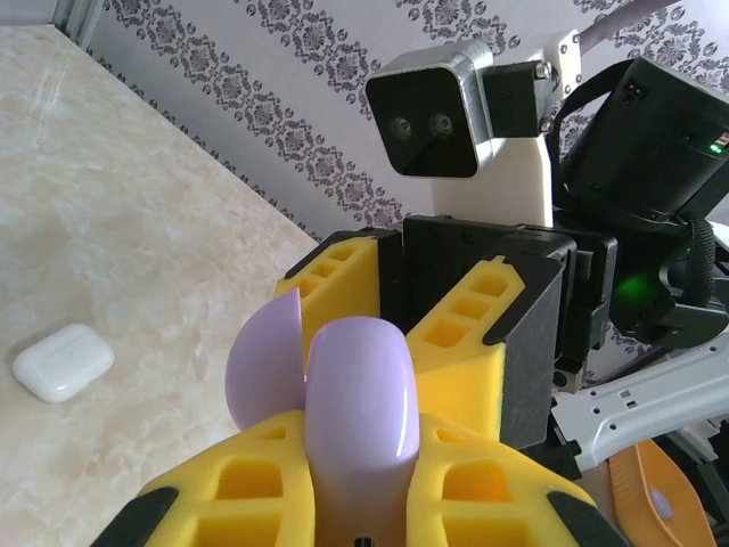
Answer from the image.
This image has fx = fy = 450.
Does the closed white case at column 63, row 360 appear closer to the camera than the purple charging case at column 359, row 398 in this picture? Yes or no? No
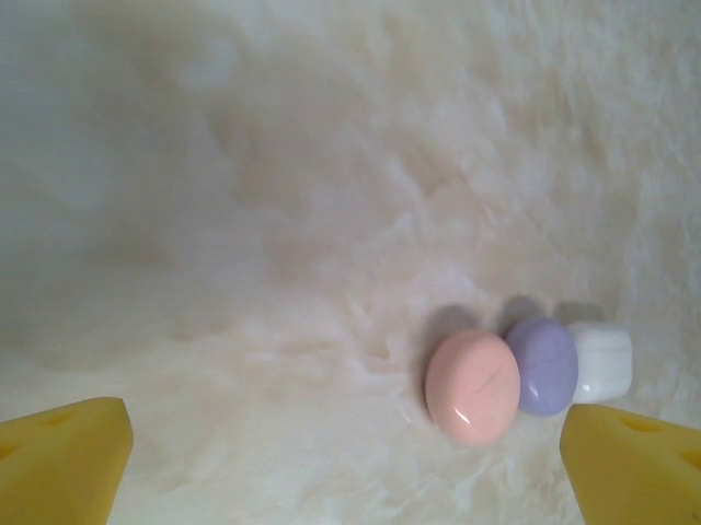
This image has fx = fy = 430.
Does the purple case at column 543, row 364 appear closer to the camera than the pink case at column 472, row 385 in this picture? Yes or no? No
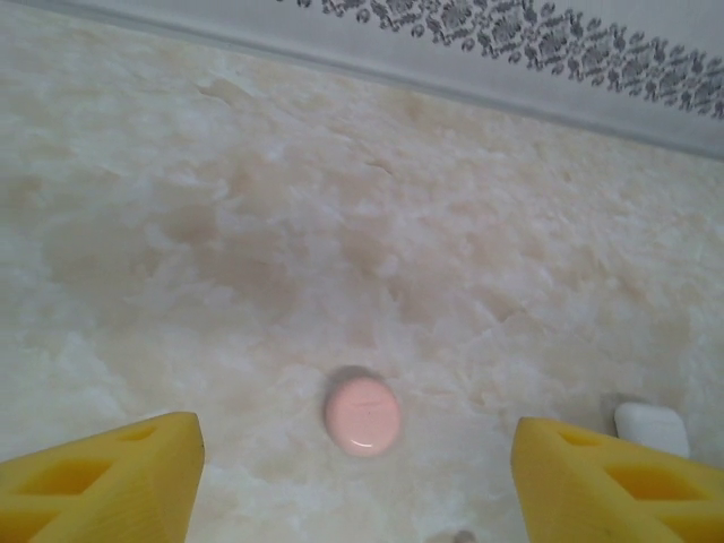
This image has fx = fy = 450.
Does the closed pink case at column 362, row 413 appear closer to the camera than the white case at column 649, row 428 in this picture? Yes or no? Yes
